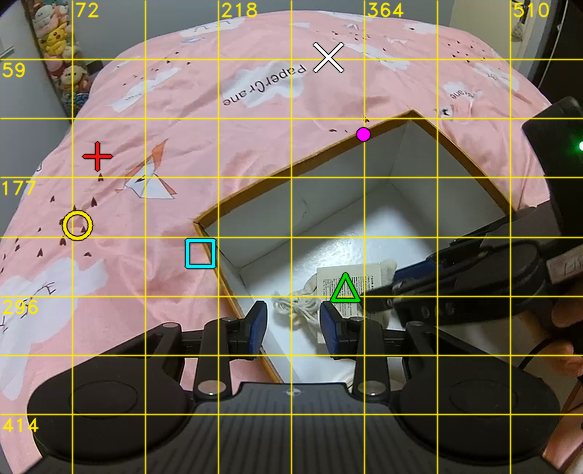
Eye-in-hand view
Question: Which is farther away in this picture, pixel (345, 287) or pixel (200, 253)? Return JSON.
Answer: {"estimate": "pixel (200, 253)"}

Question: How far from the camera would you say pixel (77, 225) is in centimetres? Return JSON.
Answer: {"estimate_cm": 28.4}

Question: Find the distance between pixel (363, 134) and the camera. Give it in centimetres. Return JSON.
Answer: {"estimate_cm": 20.1}

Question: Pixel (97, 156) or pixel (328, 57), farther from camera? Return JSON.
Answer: {"estimate": "pixel (328, 57)"}

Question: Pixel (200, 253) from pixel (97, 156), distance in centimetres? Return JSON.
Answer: {"estimate_cm": 29.8}

